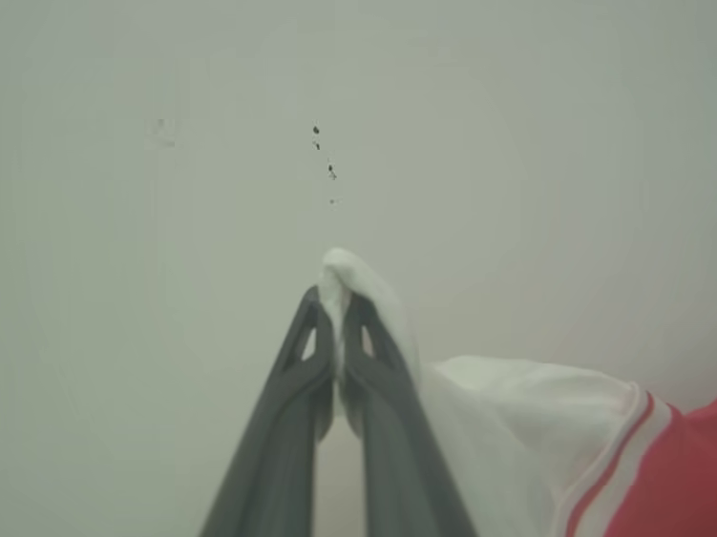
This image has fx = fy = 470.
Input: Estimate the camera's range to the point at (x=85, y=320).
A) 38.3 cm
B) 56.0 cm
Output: A
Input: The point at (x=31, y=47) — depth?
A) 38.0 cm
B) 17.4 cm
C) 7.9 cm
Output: A
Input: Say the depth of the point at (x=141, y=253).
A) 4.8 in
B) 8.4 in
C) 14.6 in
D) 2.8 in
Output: C
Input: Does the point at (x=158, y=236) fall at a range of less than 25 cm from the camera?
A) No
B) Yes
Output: A
